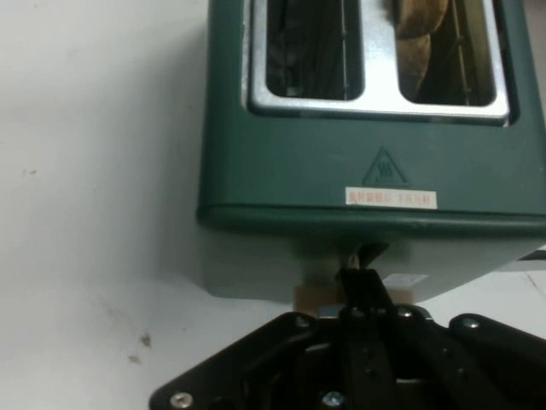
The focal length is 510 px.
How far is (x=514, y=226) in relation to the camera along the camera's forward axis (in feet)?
0.580

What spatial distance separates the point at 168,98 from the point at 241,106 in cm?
19.6

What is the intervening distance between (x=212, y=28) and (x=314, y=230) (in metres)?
0.086

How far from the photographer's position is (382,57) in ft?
0.625

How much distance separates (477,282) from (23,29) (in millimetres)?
357

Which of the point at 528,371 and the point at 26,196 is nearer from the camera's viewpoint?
the point at 528,371

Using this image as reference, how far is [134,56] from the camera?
36.9 cm

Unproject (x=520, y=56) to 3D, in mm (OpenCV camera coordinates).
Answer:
(94, -56, 198)

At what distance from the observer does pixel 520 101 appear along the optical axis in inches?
7.50

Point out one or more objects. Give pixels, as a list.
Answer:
- lever (317, 298)

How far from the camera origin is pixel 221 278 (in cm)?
25.2

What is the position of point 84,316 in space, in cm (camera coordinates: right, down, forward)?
(-11.2, 6.6, 30.8)

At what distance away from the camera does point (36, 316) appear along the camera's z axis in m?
0.306

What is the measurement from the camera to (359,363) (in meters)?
0.111

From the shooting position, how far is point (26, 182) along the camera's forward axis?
1.093 ft

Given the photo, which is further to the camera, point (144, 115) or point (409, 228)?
point (144, 115)

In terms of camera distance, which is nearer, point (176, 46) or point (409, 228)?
point (409, 228)

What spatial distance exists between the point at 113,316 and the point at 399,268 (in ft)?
0.585
